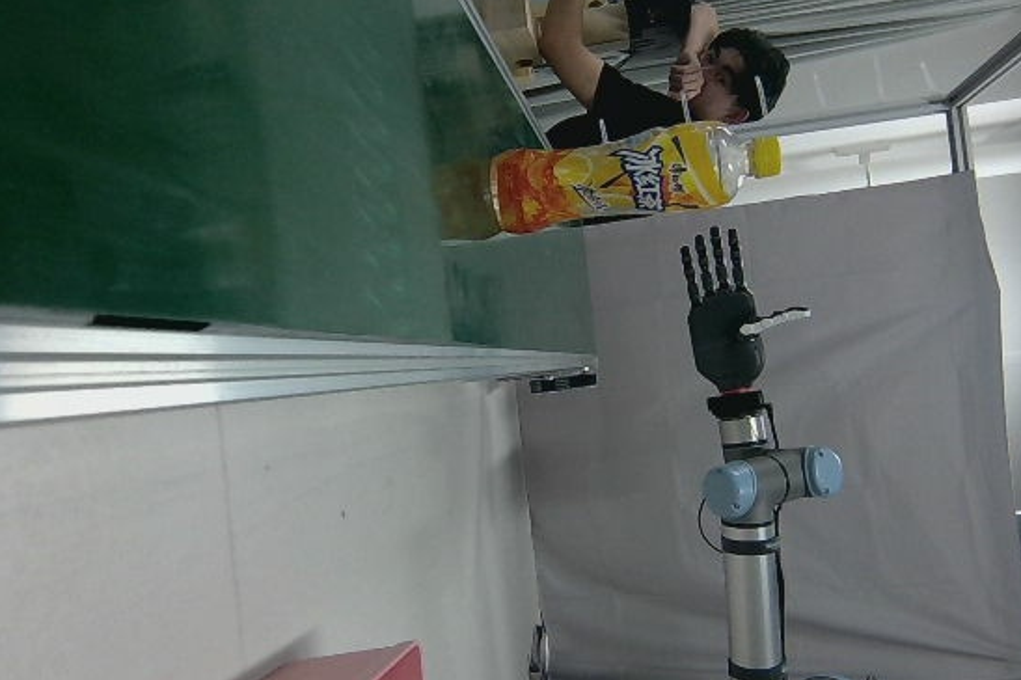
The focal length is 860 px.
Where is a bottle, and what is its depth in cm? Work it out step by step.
Pixel: (686, 164)
Endpoints: (630, 138), (640, 212)
Span in the image = sqrt((640 - 630)^2 + (212 - 138)^2) = 75 px
Real span ≈ 5.4 cm
Distance = focal length * real span / span in the image = 860 * 5.4 / 75 = 61.9 cm
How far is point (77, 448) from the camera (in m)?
0.466
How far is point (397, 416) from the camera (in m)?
1.002
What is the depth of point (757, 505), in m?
1.216
